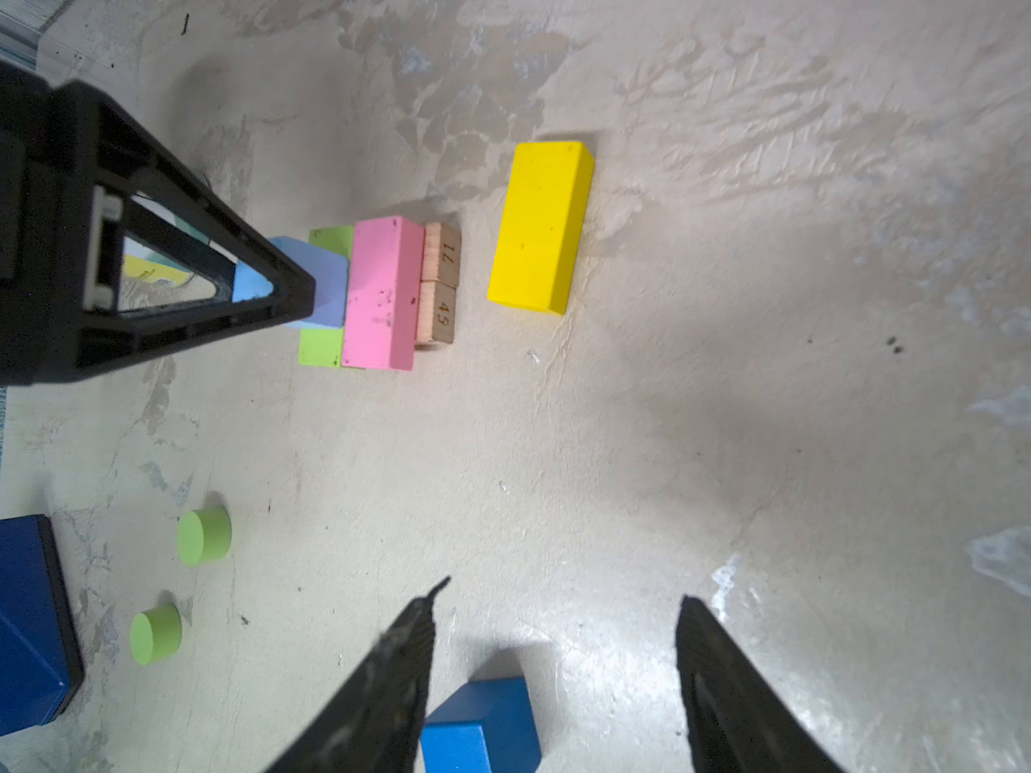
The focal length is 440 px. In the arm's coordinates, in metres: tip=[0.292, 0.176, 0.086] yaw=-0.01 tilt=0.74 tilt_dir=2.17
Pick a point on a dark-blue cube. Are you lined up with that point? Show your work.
Dark-blue cube: pixel (479, 736)
Where the gripper would land, going straight down: (642, 551)
Gap right in the image ≈ -0.050 m
Gap up in the image ≈ -0.057 m
Image right, in the arm's axes = (cos(yaw), sin(yaw)) = (cos(-0.01), sin(-0.01)) = (1.000, -0.010)
Image up, in the arm's axes = (-sin(yaw), cos(yaw)) = (0.010, 1.000)
Move = gap right × image right + gap up × image up = -0.050 × (1.000, -0.010) + (-0.057) × (0.010, 1.000) = (-0.051, -0.057) m
Target = tip + move = (0.292, 0.176) + (-0.051, -0.057) = (0.241, 0.119) m
Distance to move = √((-0.051)² + (-0.057)²) = 0.076 m
Lined up (within 0.02 m)? 0.076 ≥ 0.02, so no
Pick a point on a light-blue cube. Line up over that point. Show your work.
Light-blue cube: pixel (319, 261)
Where the gripper would land, going straight down: (642, 551)
Gap right in the image ≈ -0.121 m
Gap up in the image ≈ 0.107 m
Image right, in the arm's axes = (cos(yaw), sin(yaw)) = (cos(-0.01), sin(-0.01)) = (1.000, -0.010)
Image up, in the arm's axes = (-sin(yaw), cos(yaw)) = (0.010, 1.000)
Move = gap right × image right + gap up × image up = -0.121 × (1.000, -0.010) + 0.107 × (0.010, 1.000) = (-0.120, 0.108) m
Target = tip + move = (0.292, 0.176) + (-0.120, 0.108) = (0.172, 0.284) m
Distance to move = √((-0.120)² + 0.108²) = 0.161 m
Lined up before moving (within 0.02 m)? 0.161 ≥ 0.02, so no
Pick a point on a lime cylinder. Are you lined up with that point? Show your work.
Lime cylinder: pixel (203, 535)
Where the gripper would land, going straight down: (642, 551)
Gap right in the image ≈ -0.256 m
Gap up in the image ≈ -0.015 m (measured parallel to the ground, though from here the point appears above the landing spot)
Image right, in the arm's axes = (cos(yaw), sin(yaw)) = (cos(-0.01), sin(-0.01)) = (1.000, -0.010)
Image up, in the arm's axes = (-sin(yaw), cos(yaw)) = (0.010, 1.000)
Move = gap right × image right + gap up × image up = -0.256 × (1.000, -0.010) + (-0.015) × (0.010, 1.000) = (-0.256, -0.012) m
Target = tip + move = (0.292, 0.176) + (-0.256, -0.012) = (0.036, 0.164) m
Distance to move = √((-0.256)² + (-0.012)²) = 0.256 m
Lined up (within 0.02 m)? 0.256 ≥ 0.02, so no
